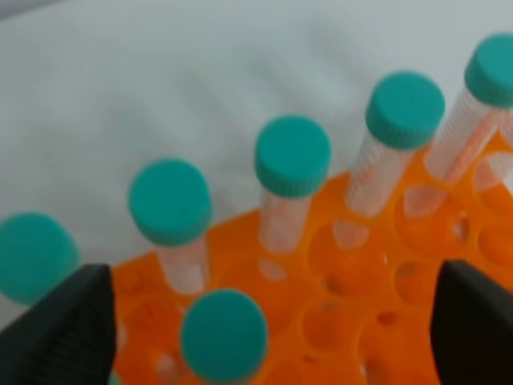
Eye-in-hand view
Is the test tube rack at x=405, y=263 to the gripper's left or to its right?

Going by the photo, right.

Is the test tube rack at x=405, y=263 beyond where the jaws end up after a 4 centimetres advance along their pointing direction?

Yes

